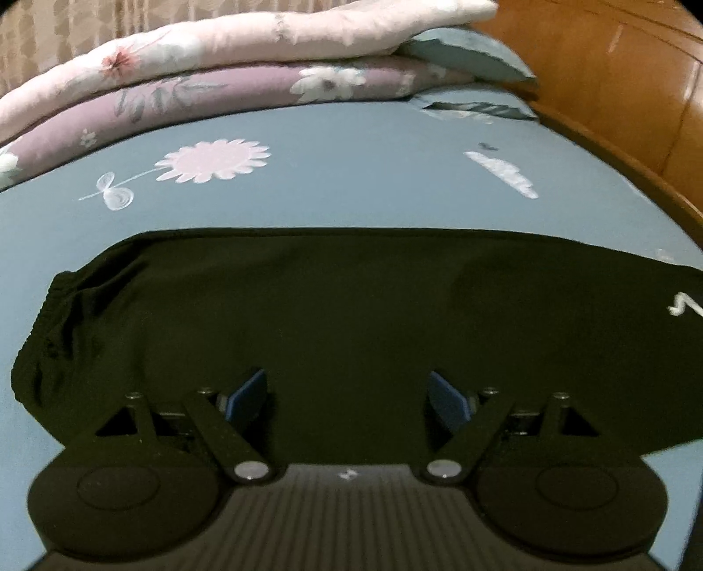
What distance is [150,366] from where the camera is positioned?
0.160 meters

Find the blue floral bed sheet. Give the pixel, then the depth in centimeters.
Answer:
(333, 176), 34.2 centimeters

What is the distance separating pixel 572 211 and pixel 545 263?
188 mm

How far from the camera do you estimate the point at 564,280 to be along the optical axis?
24.6 centimetres

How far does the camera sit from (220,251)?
0.229m

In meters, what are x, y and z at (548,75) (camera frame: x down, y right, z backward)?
(-0.663, 0.603, -0.676)

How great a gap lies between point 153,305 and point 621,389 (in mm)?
339

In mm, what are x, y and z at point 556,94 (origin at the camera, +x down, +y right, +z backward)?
(-597, 615, -683)

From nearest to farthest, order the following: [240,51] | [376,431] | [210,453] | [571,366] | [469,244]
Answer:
[210,453] → [376,431] → [571,366] → [469,244] → [240,51]

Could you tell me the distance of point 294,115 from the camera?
50.6cm

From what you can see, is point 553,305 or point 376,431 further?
point 553,305

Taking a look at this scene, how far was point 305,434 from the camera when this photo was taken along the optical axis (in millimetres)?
149

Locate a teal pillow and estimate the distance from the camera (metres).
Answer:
[465, 53], 0.583 metres

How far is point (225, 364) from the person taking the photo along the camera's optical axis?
169mm

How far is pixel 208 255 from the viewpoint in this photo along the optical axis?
0.226 metres

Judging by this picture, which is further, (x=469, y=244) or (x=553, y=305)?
(x=469, y=244)

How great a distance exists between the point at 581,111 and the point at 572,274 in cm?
77.1

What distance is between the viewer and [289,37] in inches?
18.77

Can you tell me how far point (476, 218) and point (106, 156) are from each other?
55.2 centimetres
